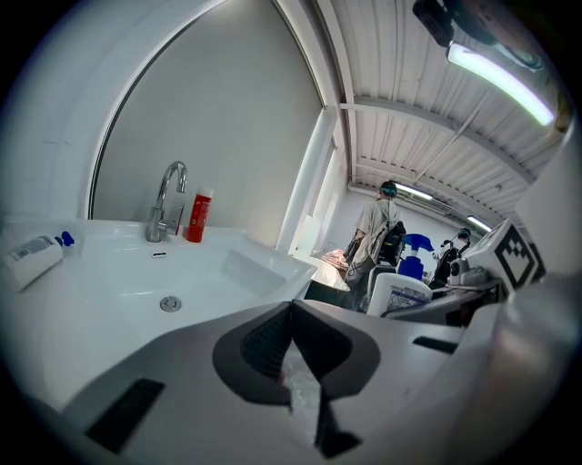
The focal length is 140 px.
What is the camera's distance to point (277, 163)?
3.636 ft

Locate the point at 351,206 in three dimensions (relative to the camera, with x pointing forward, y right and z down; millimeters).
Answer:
(3663, 1725, -775)

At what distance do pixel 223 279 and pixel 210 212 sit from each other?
1.350 ft

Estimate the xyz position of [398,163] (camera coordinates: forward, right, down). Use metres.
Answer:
(2.346, 2.367, -1.556)

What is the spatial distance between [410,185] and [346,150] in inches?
70.19

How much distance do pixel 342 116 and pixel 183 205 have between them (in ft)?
7.693

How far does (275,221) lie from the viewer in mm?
1418

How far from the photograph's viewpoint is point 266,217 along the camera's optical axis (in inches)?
49.37

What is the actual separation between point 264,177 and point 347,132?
215.1 centimetres

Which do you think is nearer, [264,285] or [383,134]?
[264,285]

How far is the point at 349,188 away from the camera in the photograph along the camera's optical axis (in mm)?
3708

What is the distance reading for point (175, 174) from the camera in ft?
1.564

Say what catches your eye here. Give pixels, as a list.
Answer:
- counter (109, 238)

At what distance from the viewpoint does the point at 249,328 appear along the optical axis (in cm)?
6.3

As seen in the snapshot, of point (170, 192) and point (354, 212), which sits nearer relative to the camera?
point (170, 192)

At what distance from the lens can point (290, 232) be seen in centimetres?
158.7

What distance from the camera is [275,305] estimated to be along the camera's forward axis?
3.74 inches

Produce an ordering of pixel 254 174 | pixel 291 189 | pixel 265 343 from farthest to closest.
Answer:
pixel 291 189 → pixel 254 174 → pixel 265 343
